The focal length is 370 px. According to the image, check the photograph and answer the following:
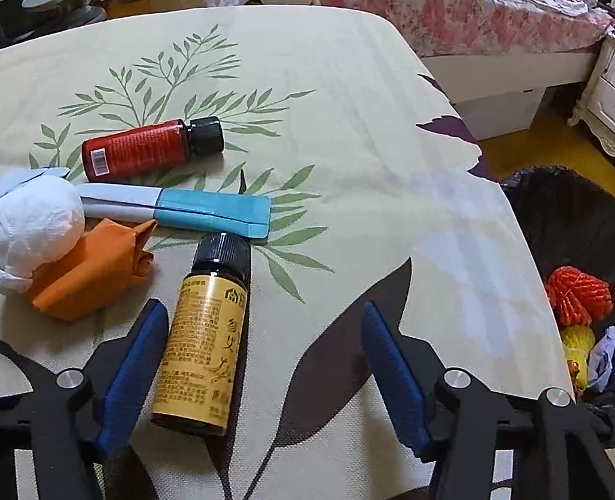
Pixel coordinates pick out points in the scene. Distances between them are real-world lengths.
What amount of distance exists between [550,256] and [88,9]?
8.769 feet

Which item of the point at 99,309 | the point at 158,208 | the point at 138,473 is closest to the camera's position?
the point at 138,473

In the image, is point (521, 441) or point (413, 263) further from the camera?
point (413, 263)

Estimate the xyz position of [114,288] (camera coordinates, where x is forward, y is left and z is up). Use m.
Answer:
(0.123, 0.070, -0.016)

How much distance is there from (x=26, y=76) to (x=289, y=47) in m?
0.247

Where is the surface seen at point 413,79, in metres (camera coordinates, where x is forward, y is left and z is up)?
(0.258, -0.086, 0.130)

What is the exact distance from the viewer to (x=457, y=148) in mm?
212

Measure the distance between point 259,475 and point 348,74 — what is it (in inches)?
9.93

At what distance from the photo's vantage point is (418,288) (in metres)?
0.153

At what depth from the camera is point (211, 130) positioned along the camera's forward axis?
6.63 inches

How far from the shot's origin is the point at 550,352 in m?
0.143

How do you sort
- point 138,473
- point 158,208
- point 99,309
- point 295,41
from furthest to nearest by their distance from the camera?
point 295,41, point 158,208, point 99,309, point 138,473

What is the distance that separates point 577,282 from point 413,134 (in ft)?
0.828

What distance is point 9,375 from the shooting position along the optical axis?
0.344ft

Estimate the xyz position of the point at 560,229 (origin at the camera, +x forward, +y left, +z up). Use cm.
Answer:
(34.5, -28.6, 1.5)

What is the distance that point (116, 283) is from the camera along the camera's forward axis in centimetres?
12.2

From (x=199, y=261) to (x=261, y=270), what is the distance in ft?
0.100

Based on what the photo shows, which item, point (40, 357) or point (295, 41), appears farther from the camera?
point (295, 41)

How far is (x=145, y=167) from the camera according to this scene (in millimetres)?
163

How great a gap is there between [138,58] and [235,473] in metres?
0.295

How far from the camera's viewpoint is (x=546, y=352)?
142mm

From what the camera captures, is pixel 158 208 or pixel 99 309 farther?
pixel 158 208

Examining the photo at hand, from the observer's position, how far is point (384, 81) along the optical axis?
248 mm
